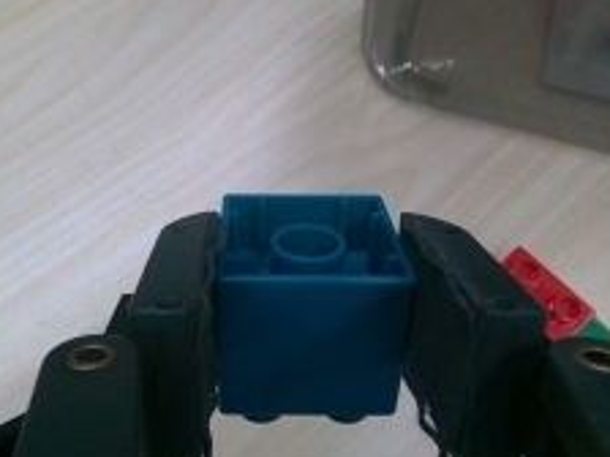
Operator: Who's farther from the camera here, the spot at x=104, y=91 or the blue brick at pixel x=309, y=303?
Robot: spot at x=104, y=91
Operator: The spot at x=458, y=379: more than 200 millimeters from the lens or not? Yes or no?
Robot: no
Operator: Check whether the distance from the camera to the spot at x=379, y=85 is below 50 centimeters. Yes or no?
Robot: yes
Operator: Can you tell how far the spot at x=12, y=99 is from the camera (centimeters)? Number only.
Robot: 23.8
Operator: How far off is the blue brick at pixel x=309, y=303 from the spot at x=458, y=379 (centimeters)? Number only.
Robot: 2.4
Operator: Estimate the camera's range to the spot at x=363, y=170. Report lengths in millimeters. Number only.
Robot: 231
